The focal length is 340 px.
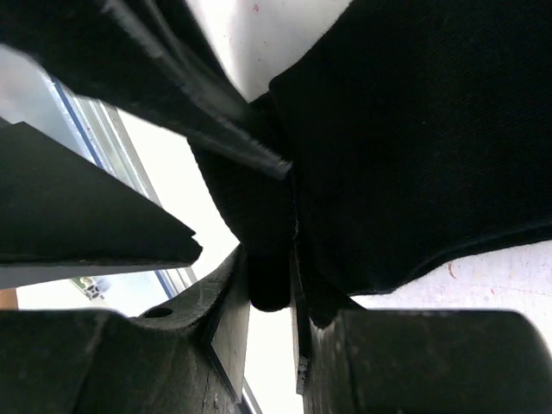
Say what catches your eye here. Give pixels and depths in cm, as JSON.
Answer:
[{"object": "black sock", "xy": [414, 130], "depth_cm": 10.2}]

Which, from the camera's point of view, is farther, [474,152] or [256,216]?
[256,216]

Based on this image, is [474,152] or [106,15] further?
[474,152]

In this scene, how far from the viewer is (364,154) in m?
0.119

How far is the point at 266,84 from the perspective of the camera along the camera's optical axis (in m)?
0.135

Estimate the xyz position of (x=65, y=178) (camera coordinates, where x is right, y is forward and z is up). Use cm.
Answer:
(-6.3, 9.7, 0.8)

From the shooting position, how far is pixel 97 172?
4.24 inches

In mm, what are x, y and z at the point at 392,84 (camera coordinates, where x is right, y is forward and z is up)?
(32, 99, 36)

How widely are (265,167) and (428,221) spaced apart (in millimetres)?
58

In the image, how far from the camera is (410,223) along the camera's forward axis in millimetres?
117

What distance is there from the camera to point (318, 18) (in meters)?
0.107

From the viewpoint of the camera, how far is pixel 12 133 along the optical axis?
95 millimetres

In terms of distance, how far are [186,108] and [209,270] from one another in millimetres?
219

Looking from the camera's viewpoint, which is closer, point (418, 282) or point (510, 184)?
point (510, 184)

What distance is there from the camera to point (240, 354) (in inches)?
3.96

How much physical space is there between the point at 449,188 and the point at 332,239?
0.053 m

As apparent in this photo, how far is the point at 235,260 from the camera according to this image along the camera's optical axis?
116mm

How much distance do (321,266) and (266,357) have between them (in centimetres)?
16.9
